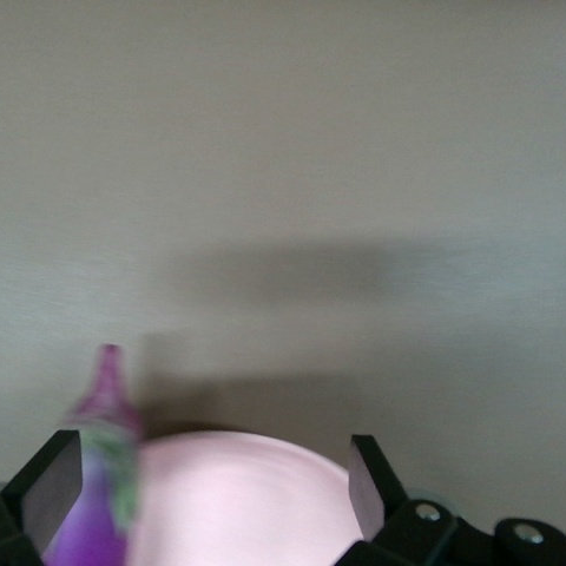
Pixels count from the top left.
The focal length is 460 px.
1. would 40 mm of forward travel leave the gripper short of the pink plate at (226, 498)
Yes.
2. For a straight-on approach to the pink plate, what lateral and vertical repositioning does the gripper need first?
Right: 1 mm and down: 46 mm.
